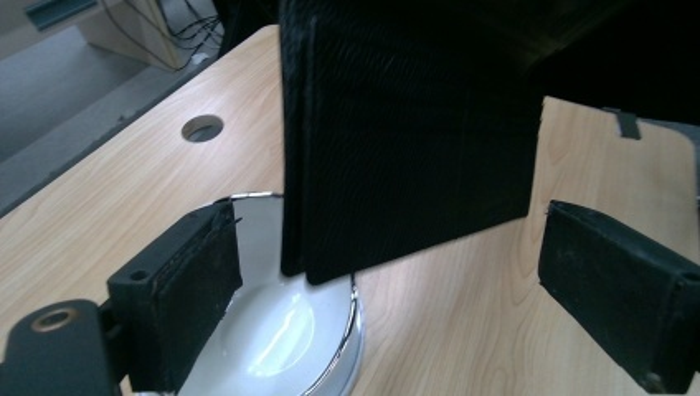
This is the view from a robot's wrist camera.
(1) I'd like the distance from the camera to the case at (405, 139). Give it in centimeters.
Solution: 14.1cm
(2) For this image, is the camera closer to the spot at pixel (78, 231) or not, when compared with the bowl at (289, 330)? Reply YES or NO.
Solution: NO
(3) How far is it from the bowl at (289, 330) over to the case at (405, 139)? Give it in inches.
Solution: 7.3in
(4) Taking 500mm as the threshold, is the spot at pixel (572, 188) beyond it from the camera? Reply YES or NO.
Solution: NO
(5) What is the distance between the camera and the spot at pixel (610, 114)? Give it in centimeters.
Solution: 42.5cm
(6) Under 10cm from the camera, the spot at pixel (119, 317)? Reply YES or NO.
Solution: YES
